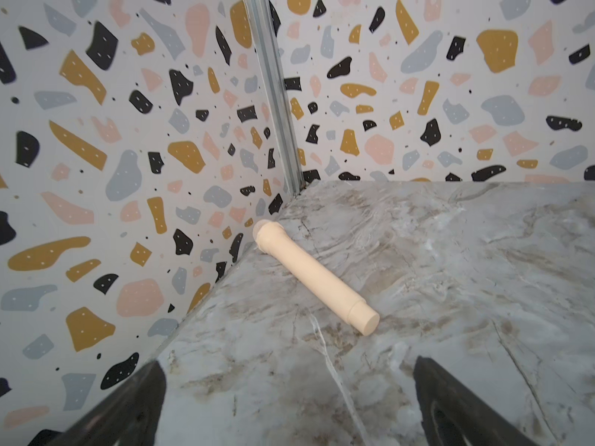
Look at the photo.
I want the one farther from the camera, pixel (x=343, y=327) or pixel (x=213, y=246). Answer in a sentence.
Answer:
Pixel (x=213, y=246) is deeper.
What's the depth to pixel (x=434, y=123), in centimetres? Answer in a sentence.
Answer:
That's 45.7 cm.
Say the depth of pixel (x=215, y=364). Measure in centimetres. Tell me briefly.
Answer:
About 26.2 cm.
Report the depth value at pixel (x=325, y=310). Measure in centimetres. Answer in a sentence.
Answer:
The camera is 29.1 cm from pixel (x=325, y=310).
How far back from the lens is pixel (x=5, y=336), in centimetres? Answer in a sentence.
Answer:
The depth is 22.7 cm.
